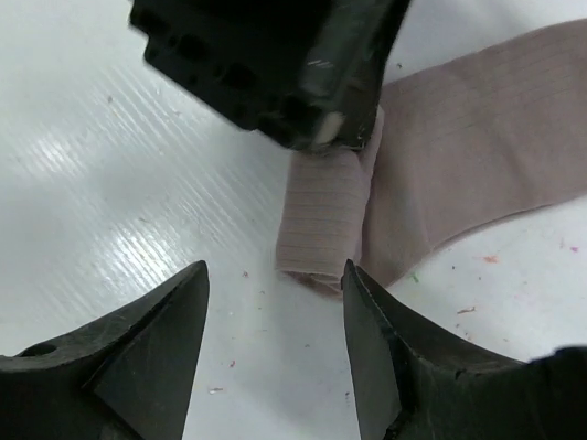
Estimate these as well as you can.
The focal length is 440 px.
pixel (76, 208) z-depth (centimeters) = 20.8
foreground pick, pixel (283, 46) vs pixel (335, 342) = pixel (283, 46)
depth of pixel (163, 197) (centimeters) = 20.9
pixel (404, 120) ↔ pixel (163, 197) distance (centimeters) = 12.2
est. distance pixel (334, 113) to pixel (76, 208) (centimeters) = 15.5
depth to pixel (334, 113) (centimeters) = 10.6
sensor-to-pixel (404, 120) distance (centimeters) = 21.1
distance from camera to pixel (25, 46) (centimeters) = 21.3
